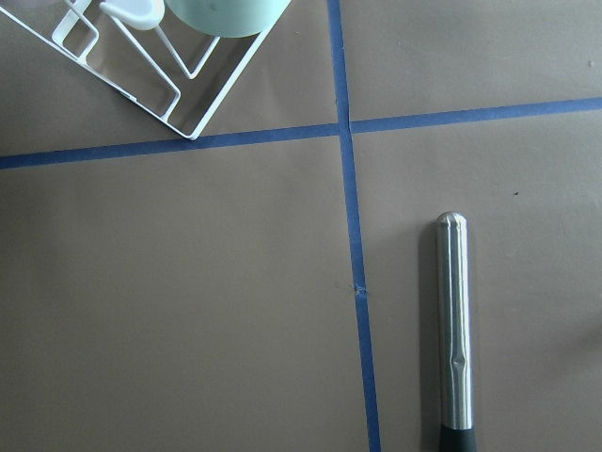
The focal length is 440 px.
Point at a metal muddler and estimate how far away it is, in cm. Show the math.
Pixel: (452, 225)
Edges: (440, 332), (470, 331)
Span in the image = sqrt((470 - 440)**2 + (332 - 331)**2) = 30 px
True span ~ 2.3 cm
Depth = focal length * true span / span in the image = 440 * 2.3 / 30 = 33.7 cm
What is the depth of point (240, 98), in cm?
34.9
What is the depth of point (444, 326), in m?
0.351
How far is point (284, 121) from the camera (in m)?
0.351
